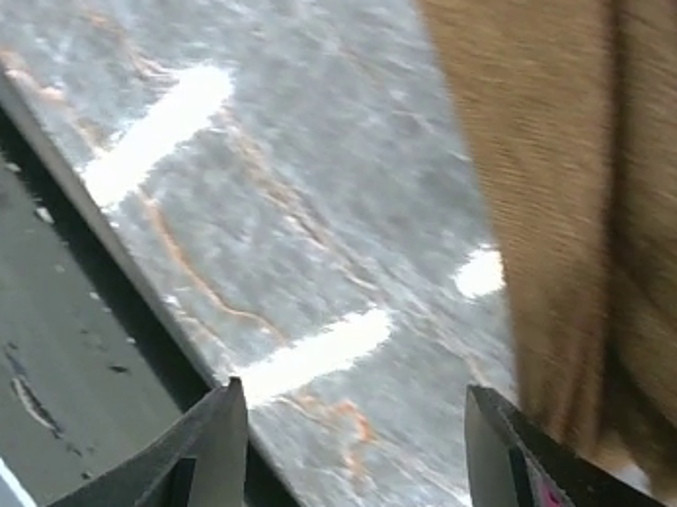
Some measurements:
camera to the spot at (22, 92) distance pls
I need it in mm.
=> 230
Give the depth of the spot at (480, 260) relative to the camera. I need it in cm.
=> 17.6
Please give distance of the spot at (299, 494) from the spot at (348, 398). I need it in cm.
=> 4.7
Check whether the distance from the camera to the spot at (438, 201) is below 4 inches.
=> No
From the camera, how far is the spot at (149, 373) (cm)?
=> 25.2
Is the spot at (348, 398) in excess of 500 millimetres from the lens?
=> No
